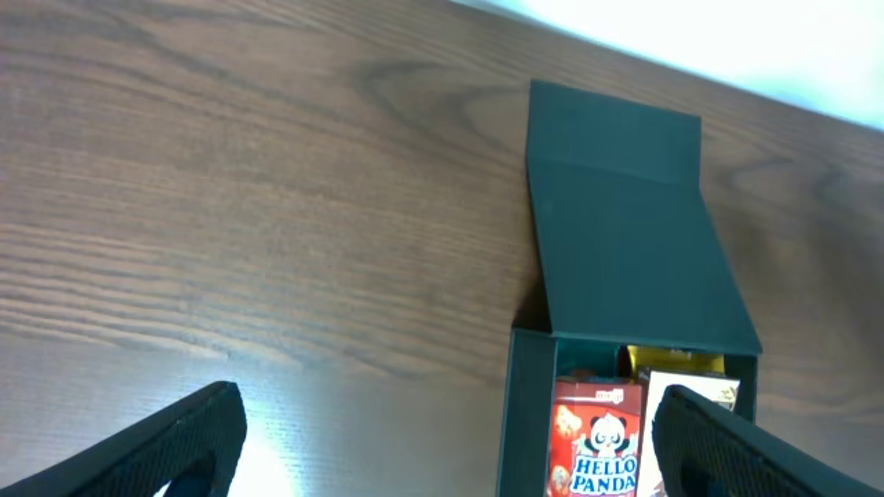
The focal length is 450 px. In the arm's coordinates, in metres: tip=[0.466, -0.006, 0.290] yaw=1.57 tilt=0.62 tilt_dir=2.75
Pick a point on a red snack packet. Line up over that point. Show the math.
Red snack packet: pixel (597, 407)
Where the gripper would land: (352, 324)
Error right in the picture: about 0.174 m
Error up in the picture: about -0.058 m
Picture right, in the arm's axes = (cos(yaw), sin(yaw)) = (cos(1.57), sin(1.57)) = (0.001, 1.000)
Picture up, in the arm's axes = (-sin(yaw), cos(yaw)) = (-1.000, 0.001)
Move = error right * picture right + error up * picture up = 0.174 * (0.001, 1.000) + (-0.058) * (-1.000, 0.001) = (0.058, 0.174) m
Target = tip + move = (0.466, -0.006) + (0.058, 0.174) = (0.524, 0.168) m
Distance to move = sqrt(0.058^2 + 0.174^2) = 0.183 m
Already lined up (within 0.02 m)? 0.183 >= 0.02, so no
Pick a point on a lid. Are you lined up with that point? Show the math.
Lid: pixel (642, 290)
Where the gripper would land: (352, 324)
Error right in the picture: about 0.237 m
Error up in the picture: about 0.030 m
Picture right, in the arm's axes = (cos(yaw), sin(yaw)) = (cos(1.57), sin(1.57)) = (0.001, 1.000)
Picture up, in the arm's axes = (-sin(yaw), cos(yaw)) = (-1.000, 0.001)
Move = error right * picture right + error up * picture up = 0.237 * (0.001, 1.000) + 0.030 * (-1.000, 0.001) = (-0.030, 0.237) m
Target = tip + move = (0.466, -0.006) + (-0.030, 0.237) = (0.436, 0.231) m
Distance to move = sqrt((-0.030)^2 + 0.237^2) = 0.239 m
Lined up (within 0.02 m)? 0.239 >= 0.02, so no
